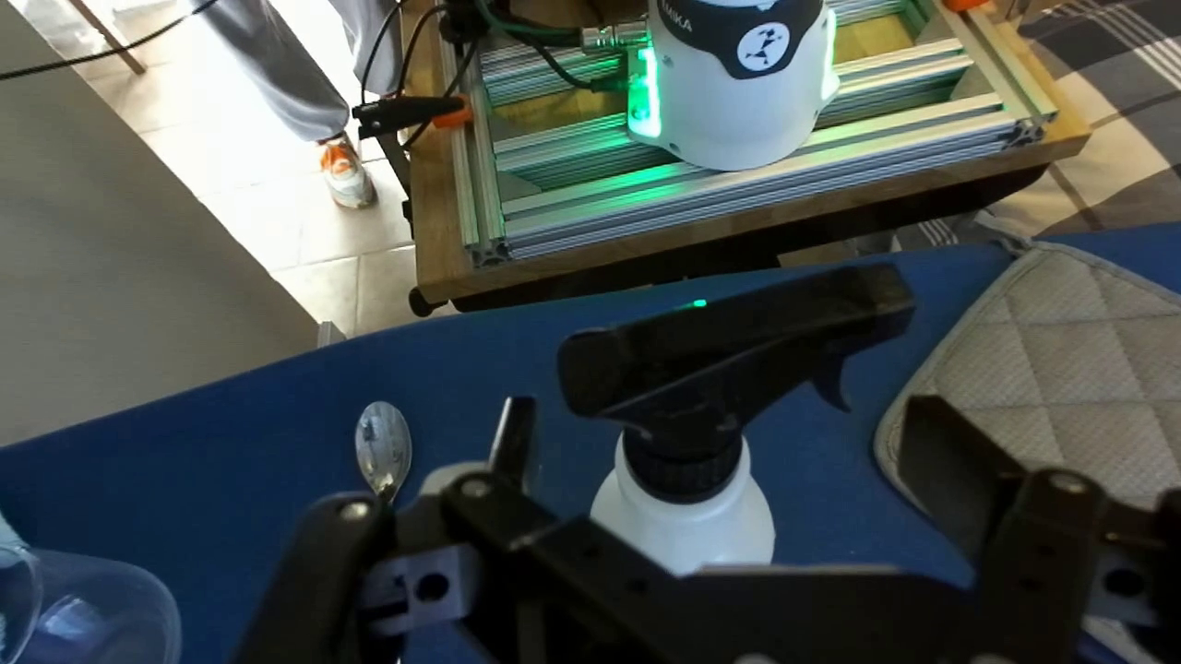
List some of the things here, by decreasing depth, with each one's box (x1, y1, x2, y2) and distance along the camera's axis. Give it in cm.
1. metal spoon: [354, 401, 412, 504], 40.9 cm
2. gray quilted pot holder: [875, 243, 1181, 662], 39.8 cm
3. clear plastic cup: [0, 546, 181, 664], 33.4 cm
4. white spray bottle: [558, 264, 913, 575], 14.5 cm

